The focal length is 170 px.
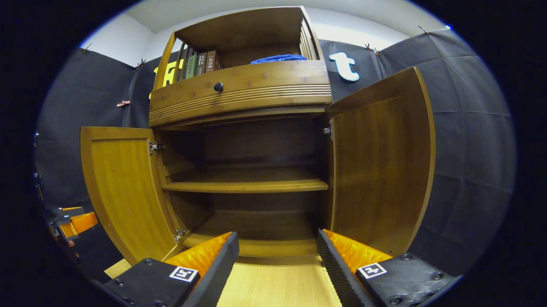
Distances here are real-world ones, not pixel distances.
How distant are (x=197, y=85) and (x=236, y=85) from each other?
11.9 cm

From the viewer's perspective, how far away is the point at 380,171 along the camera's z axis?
19.8cm

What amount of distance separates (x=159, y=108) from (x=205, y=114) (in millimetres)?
172

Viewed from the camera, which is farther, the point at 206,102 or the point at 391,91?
the point at 206,102

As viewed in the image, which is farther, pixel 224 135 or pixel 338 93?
pixel 338 93

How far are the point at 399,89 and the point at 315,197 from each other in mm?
721

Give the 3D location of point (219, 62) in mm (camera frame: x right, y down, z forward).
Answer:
(-281, -551, 699)

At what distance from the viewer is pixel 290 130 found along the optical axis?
74.6cm

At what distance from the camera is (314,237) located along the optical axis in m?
0.540

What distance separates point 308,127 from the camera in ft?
2.430

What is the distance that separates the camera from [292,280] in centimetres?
39.0

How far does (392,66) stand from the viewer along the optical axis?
814 mm

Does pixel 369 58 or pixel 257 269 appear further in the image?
pixel 369 58

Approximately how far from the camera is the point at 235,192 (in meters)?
0.433

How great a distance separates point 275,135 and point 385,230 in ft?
2.100

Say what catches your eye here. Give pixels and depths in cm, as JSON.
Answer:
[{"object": "knob", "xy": [218, 87], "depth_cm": 36.3}, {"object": "blue cloth", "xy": [279, 58], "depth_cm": 46.1}, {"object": "shelf", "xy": [248, 183], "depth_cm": 48.0}, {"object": "cabinet", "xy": [241, 89], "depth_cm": 38.0}]

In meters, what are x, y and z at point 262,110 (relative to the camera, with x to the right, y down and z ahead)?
(-0.027, -0.121, 0.392)

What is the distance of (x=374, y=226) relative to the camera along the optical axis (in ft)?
0.645
